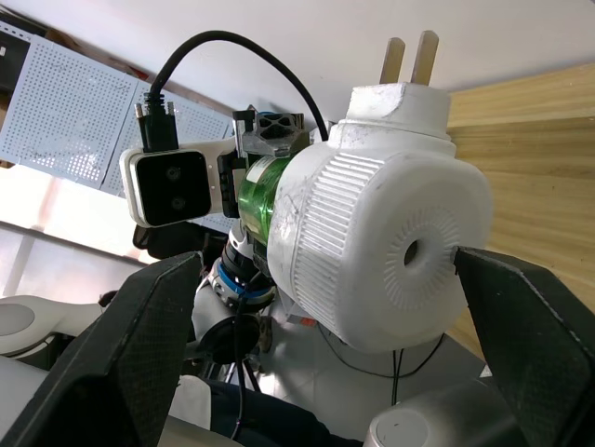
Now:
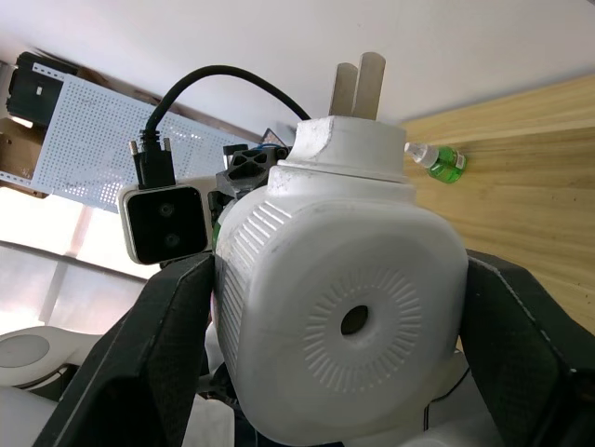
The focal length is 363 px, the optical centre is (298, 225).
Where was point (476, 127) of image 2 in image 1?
[461, 113]
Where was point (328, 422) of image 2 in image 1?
moved
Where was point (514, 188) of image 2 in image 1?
[496, 174]
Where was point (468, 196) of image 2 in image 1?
hidden
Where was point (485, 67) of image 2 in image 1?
[474, 54]
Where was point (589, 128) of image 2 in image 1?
[570, 119]
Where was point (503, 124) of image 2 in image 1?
[488, 111]
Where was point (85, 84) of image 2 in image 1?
[55, 47]
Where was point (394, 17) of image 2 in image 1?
out of view
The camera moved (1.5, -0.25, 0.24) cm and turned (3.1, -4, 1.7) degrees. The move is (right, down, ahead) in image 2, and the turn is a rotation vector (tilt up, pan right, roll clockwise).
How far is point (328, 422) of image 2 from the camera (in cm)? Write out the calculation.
Match in image 1: it moved, so can't triangulate
Estimated depth ≈ 8.7 cm
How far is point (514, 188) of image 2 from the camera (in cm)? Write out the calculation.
Match in image 1: (496, 174)
Lens distortion: small
Corrected for the turn = (496, 174) rotated by (-3.1, 4, -1.7) degrees = (527, 186)
Shift in x = 527 − 514 = 13 px
Pixels from centre = 527 − 298 = 229 px
Depth = (focal length × move right − pixels from centre × move ahead) ÷ shift = (363 × 1.5 − 229 × 0.24) ÷ 13 = (544.5 − 54.96) ÷ 13 = 489.54 ÷ 13 = 37.7 cm
